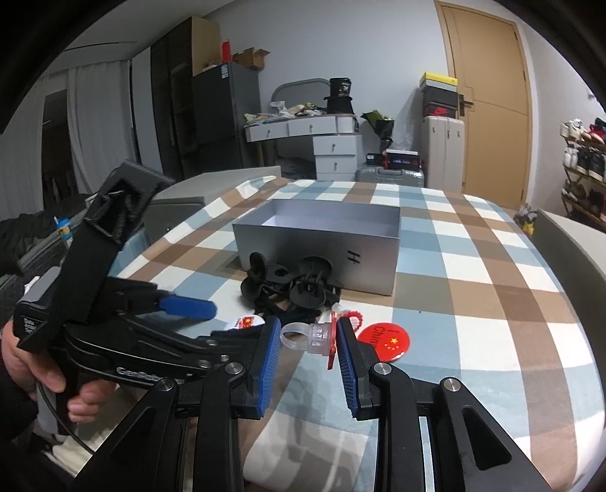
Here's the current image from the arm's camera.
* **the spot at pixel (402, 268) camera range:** 10.4 in.
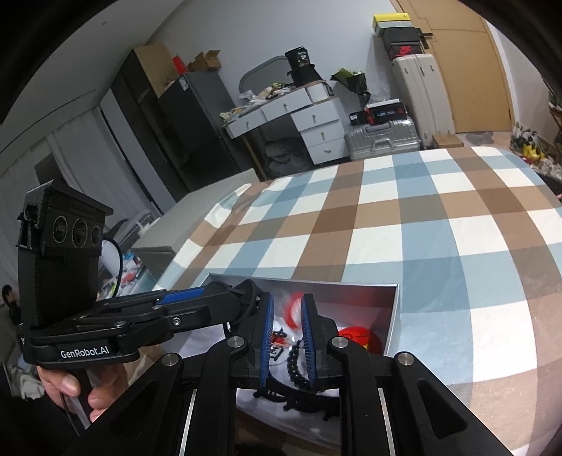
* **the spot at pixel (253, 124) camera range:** 61.9 in.
